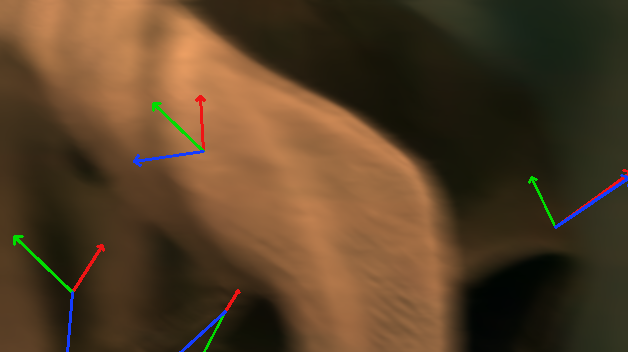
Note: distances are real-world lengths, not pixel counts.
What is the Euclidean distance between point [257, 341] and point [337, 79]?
12 cm

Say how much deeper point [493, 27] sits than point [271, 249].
11 cm

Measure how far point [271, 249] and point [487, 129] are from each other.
12 cm

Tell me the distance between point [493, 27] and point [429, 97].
3 cm

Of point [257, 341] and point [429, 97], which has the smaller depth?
point [257, 341]

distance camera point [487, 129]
18 cm

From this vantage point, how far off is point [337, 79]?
18 cm

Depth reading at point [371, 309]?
7 cm

